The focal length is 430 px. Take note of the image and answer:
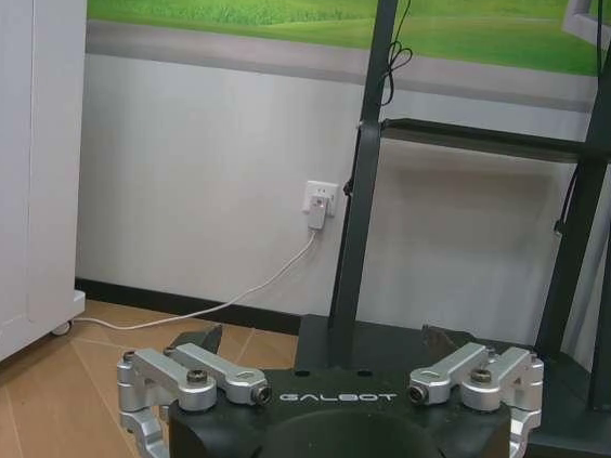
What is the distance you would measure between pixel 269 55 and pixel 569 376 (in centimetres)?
106.1

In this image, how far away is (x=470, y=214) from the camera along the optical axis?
1115mm

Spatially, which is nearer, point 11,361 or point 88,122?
point 11,361

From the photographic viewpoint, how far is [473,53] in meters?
1.05

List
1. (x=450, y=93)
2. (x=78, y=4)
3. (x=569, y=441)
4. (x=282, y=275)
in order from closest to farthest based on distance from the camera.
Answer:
(x=569, y=441), (x=78, y=4), (x=450, y=93), (x=282, y=275)

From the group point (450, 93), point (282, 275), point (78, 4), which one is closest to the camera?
point (78, 4)

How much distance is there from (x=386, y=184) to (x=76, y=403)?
33.35 inches

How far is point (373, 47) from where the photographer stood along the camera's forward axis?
3.086ft

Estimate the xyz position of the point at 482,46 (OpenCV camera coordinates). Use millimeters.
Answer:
(435, -451, 1049)

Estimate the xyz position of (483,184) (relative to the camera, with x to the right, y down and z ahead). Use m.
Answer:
(0.460, -0.115, 1.100)

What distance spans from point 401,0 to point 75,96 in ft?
2.59

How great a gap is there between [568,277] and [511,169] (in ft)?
0.97

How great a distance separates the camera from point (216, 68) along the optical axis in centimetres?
111.3

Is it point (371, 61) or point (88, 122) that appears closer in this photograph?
point (371, 61)

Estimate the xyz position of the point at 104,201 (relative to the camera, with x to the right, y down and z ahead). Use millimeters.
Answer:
(-569, -77, 1197)

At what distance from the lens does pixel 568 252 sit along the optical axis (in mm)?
996

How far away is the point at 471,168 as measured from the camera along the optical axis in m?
1.10

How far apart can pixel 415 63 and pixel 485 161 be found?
30.7 centimetres

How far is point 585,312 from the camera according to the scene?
108.3 centimetres

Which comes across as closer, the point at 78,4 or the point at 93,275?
the point at 78,4

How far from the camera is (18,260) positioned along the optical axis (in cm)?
77.6

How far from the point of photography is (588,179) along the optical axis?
96.6 cm

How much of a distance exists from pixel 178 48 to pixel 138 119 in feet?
0.71
